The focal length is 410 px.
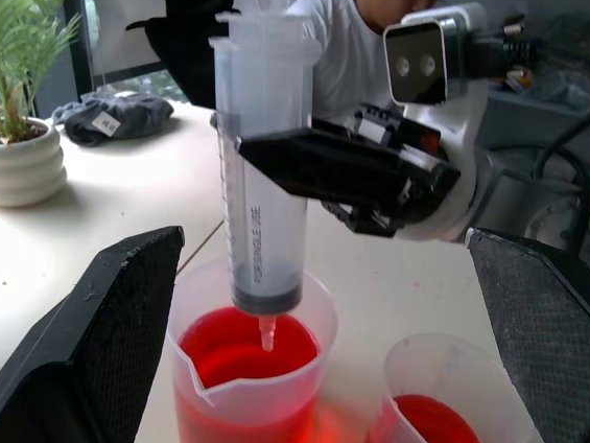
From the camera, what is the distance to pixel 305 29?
155 millimetres

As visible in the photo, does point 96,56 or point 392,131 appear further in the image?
point 96,56

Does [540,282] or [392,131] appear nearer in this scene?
[540,282]

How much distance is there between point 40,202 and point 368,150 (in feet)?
1.393

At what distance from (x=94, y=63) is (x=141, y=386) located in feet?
3.563

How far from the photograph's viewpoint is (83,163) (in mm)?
540

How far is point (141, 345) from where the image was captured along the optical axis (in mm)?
74

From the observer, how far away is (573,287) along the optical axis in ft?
0.222

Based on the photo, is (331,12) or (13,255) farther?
(331,12)

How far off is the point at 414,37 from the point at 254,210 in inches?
4.44

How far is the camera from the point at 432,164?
0.171 meters

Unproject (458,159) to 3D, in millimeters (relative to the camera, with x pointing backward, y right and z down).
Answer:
(-200, 79, -30)

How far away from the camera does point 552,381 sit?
72 millimetres

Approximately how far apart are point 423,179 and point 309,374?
11.0 centimetres

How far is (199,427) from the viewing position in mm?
211

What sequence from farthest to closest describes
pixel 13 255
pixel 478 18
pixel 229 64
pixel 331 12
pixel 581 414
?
1. pixel 331 12
2. pixel 13 255
3. pixel 478 18
4. pixel 229 64
5. pixel 581 414

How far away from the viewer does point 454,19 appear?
18.3cm

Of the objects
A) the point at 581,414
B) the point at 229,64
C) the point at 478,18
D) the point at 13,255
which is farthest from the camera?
the point at 13,255

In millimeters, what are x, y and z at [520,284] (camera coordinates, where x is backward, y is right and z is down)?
(-81, 44, 12)

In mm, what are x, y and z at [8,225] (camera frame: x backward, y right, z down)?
(-414, -295, 4)

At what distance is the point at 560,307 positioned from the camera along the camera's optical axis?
70mm
